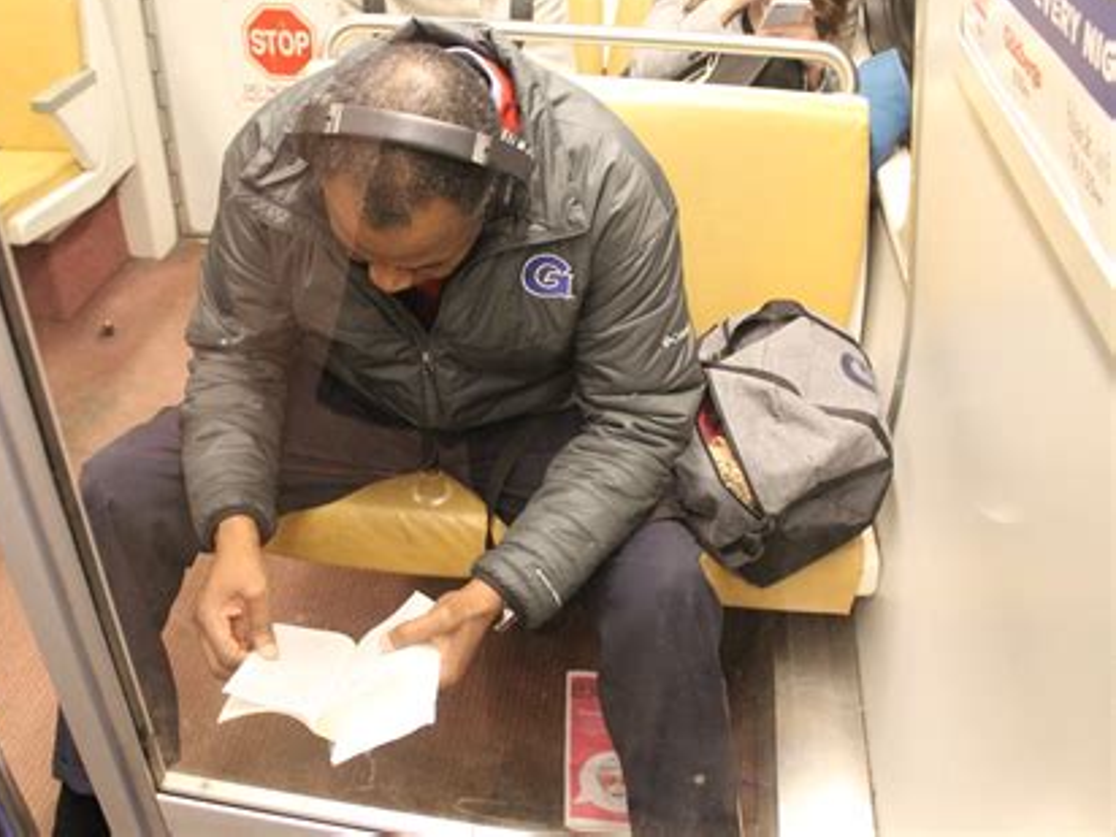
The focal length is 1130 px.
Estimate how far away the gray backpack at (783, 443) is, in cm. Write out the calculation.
Endpoints: (772, 300), (772, 584)
Physical size ≈ 32.2 cm
Size in pixels = 584 − 300 = 284 px
Depth = focal length × physical size / size in pixels = 1130 × 32.2 / 284 = 128.1 cm
